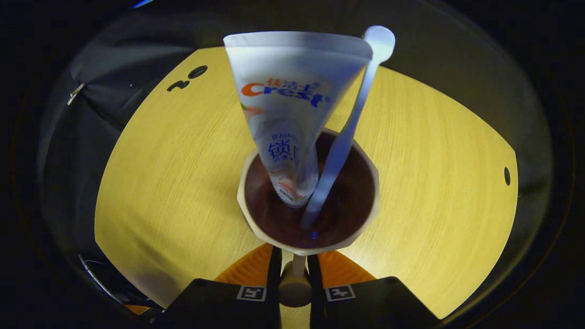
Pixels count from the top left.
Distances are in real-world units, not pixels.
### what is distance between the spot at pixel column 250, row 161 and the spot at pixel column 339, row 144
No need to be exact. Say it as you would aloud.
Forty-seven millimetres.

### Looking at this photo, what's the depth of the spot at pixel column 339, row 144? No need to be exact. Say it as you would aloud.
Eighty-eight millimetres.

### Find the distance between the spot at pixel column 201, row 48 and the spot at pixel column 409, row 79. No need to be exact. Say it as you would aloud.
Five hundred seventy-three millimetres.

